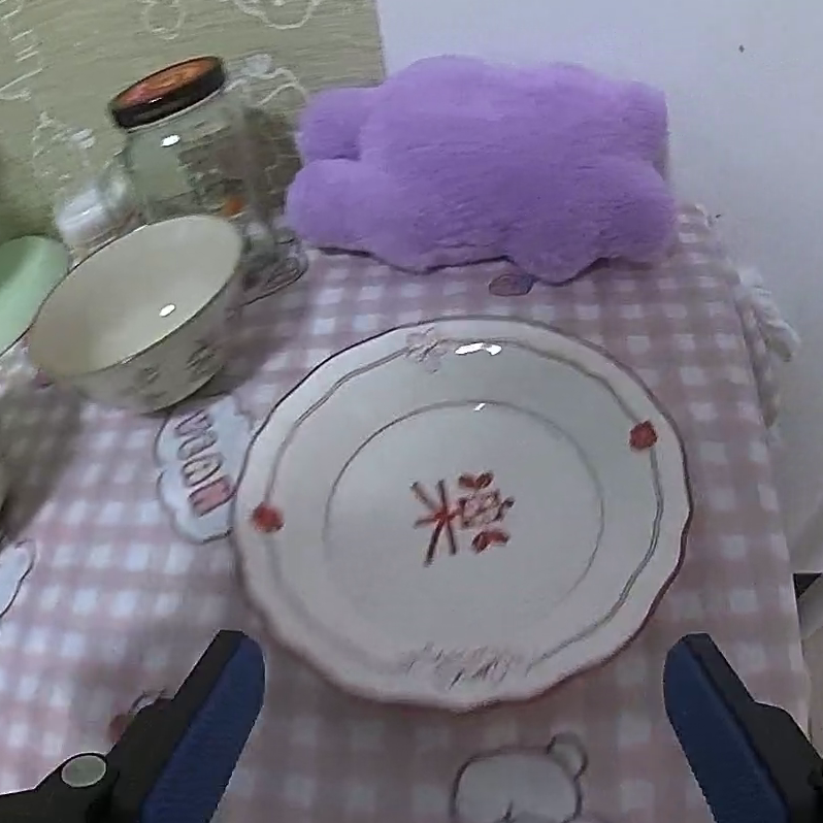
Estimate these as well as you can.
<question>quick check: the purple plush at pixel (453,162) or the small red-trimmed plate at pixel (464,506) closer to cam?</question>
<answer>small red-trimmed plate</answer>
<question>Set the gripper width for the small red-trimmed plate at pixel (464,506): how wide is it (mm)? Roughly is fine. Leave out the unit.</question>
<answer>173</answer>
